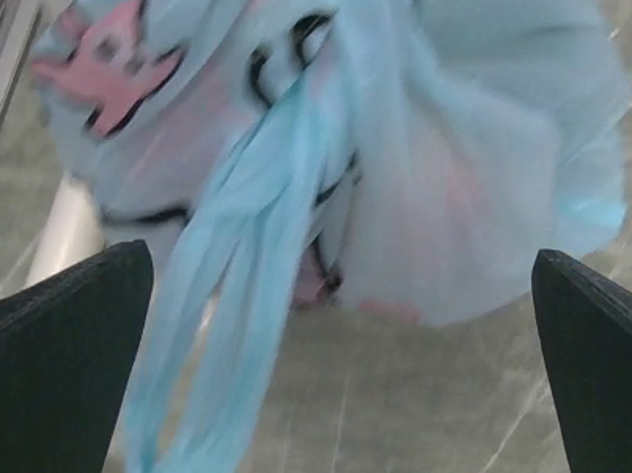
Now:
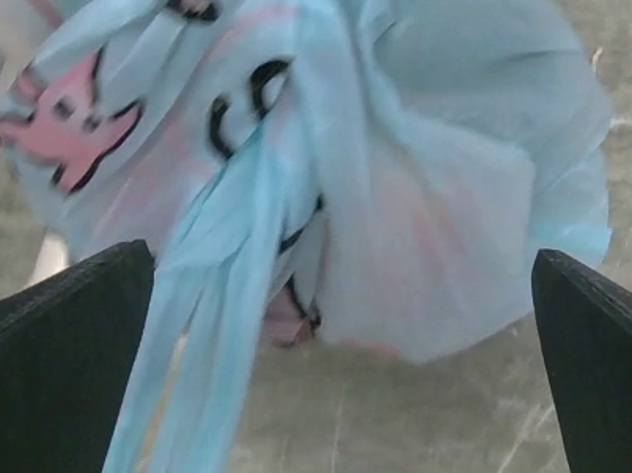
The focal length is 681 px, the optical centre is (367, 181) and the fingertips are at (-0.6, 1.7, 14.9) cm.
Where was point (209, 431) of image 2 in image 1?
[244, 381]
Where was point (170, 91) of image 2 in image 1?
[213, 38]
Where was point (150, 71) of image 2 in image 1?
[194, 15]
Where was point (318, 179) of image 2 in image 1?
[354, 135]
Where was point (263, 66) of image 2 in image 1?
[305, 18]
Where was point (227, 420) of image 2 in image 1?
[261, 371]
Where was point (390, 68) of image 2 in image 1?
[427, 29]
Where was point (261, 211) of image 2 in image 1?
[300, 162]
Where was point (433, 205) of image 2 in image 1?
[461, 169]
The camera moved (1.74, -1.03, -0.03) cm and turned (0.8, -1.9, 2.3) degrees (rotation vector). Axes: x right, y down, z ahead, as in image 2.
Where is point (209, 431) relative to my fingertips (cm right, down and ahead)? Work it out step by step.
Same point in image 1: (244, 381)
Lens distortion: small
Corrected for the turn = (244, 381) rotated by (-0.8, 1.9, -2.3) degrees = (275, 395)
Parallax in x = 275 - 209 = 66 px
Pixels from centre = 275 - 367 = -92 px
Depth = (focal length * move right - pixels from centre * move ahead) / parallax = (681 * 1.74 - (-92) * (-0.03)) / 66 = (1184.94 - 2.76) / 66 = 1182.18 / 66 = 17.9 cm
Right of the camera = (x - centre x) * depth / focal length = (209 - 367) * 17.9 / 681 = -4.2 cm
Down from the camera = (y - centre y) * depth / focal length = (431 - 181) * 17.9 / 681 = 6.6 cm
Offset = (right, down, depth) - fingertips = (-4.2, 6.6, 17.9) - (-0.6, 1.7, 14.9) = (-3.6, 4.9, 3.0) cm
Between the fingers? no
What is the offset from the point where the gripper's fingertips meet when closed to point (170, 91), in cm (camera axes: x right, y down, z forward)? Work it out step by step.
Same point in image 1: (213, 38)
Lens distortion: small
Corrected for the turn = (213, 38) rotated by (-0.8, 1.9, -2.3) degrees = (232, 55)
Parallax in x = 232 - 170 = 62 px
Pixels from centre = 232 - 367 = -135 px
Depth = (focal length * move right - pixels from centre * move ahead) / parallax = (681 * 1.74 - (-135) * (-0.03)) / 62 = (1184.94 - 4.05) / 62 = 1180.89 / 62 = 19.0 cm
Right of the camera = (x - centre x) * depth / focal length = (170 - 367) * 19.0 / 681 = -5.5 cm
Down from the camera = (y - centre y) * depth / focal length = (91 - 181) * 19.0 / 681 = -2.5 cm
Offset = (right, down, depth) - fingertips = (-5.5, -2.5, 19.0) - (-0.6, 1.7, 14.9) = (-4.9, -4.2, 4.1) cm
Between the fingers? no
